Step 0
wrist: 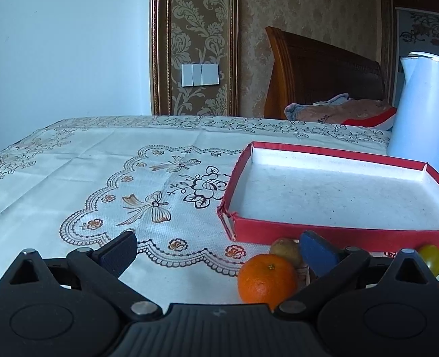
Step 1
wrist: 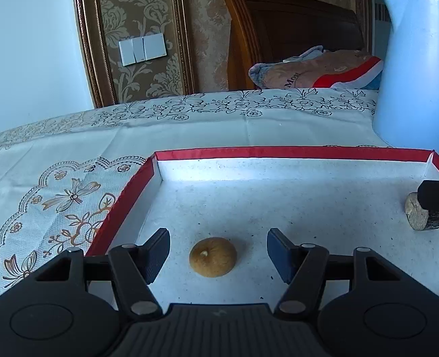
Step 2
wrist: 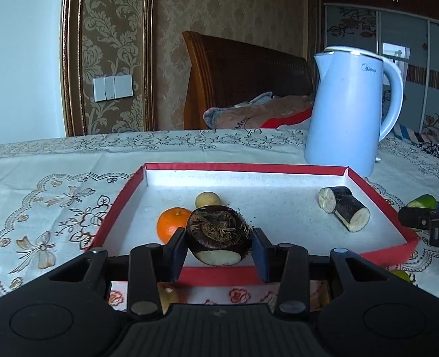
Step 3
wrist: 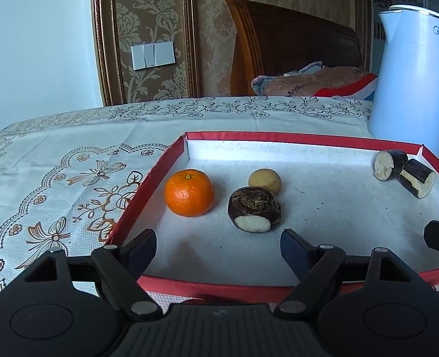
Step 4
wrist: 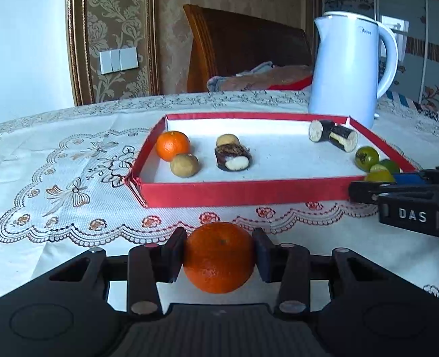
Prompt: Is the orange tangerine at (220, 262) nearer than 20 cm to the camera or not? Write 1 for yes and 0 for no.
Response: 1

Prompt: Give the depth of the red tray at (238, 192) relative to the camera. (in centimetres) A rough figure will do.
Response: Approximately 23 cm.

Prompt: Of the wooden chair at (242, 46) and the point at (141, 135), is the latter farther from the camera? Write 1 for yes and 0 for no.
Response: 0

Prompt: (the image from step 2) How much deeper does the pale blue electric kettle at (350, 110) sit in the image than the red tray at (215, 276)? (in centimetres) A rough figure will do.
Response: Approximately 20 cm.

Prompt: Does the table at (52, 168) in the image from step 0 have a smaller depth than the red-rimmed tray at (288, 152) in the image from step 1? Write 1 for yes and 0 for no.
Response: 0

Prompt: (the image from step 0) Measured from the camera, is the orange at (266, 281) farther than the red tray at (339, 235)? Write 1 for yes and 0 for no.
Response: 0

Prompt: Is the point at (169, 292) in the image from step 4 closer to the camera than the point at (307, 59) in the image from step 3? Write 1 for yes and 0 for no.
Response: 1

